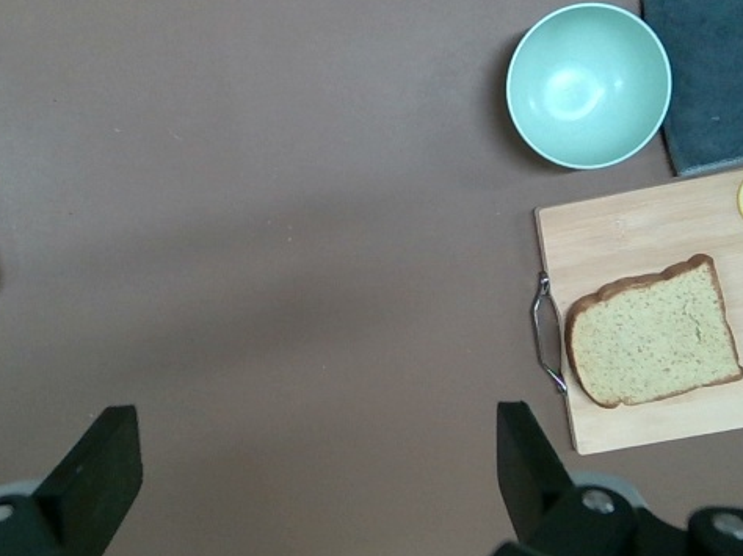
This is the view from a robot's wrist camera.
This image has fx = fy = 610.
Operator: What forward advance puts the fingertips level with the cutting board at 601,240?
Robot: Approx. 37.7 centimetres.
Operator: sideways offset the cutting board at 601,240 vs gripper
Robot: 23.2 centimetres right.
